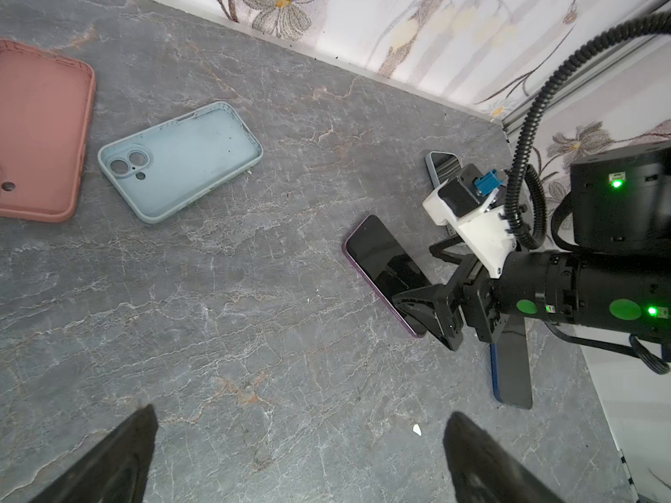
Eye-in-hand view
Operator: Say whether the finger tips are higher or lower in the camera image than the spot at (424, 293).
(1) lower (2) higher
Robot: (1) lower
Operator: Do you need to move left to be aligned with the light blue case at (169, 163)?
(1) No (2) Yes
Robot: (2) Yes
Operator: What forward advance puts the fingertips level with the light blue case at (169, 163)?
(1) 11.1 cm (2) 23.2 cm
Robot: (2) 23.2 cm
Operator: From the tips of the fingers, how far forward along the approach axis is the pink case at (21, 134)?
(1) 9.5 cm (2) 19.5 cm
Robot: (2) 19.5 cm
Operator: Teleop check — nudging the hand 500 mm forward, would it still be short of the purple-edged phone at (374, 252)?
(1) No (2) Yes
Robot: (1) No
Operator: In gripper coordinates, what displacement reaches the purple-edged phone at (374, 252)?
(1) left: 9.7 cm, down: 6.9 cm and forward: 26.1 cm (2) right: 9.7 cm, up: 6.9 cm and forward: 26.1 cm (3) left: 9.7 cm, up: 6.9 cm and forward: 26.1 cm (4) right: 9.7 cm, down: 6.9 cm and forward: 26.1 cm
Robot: (4) right: 9.7 cm, down: 6.9 cm and forward: 26.1 cm
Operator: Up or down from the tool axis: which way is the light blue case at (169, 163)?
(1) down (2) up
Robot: (2) up
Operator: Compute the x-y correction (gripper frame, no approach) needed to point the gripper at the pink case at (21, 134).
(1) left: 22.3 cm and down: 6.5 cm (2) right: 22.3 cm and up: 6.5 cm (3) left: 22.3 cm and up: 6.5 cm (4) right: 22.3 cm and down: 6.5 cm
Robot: (3) left: 22.3 cm and up: 6.5 cm
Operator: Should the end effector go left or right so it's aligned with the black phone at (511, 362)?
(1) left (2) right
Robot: (2) right
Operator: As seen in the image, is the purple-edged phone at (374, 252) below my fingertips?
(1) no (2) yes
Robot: (1) no
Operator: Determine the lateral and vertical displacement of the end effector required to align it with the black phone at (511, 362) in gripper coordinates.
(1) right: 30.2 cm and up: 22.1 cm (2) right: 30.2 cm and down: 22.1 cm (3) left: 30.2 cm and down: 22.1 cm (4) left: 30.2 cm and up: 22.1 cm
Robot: (2) right: 30.2 cm and down: 22.1 cm
